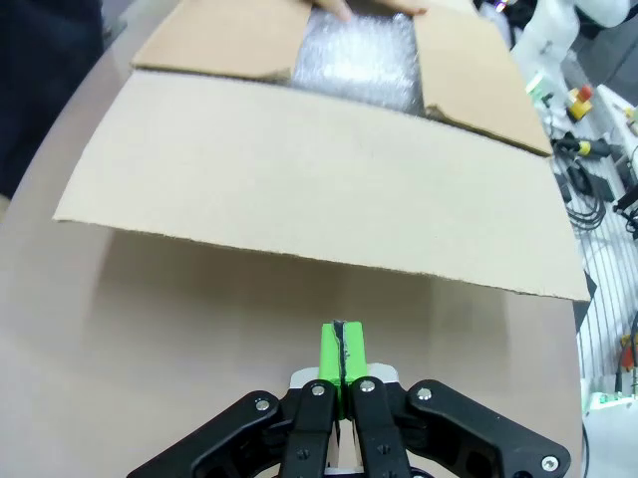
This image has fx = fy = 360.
> In three-dimensional space, how far apart are the spot at (424, 169) and the spot at (378, 356)? Tell me briefly.
Roughly 5.6 inches.
> What's the distance to the spot at (424, 169) from the camera position? Tell me briefly.
I'd say 8.4 inches.
> Any idea how far the spot at (388, 329) is from the spot at (225, 89)? Tell me briefly.
They're about 8.4 inches apart.
> Could you tell me how far apart the spot at (157, 342) and the spot at (327, 259) really are? Tell me briefly.
My estimate is 6.2 inches.
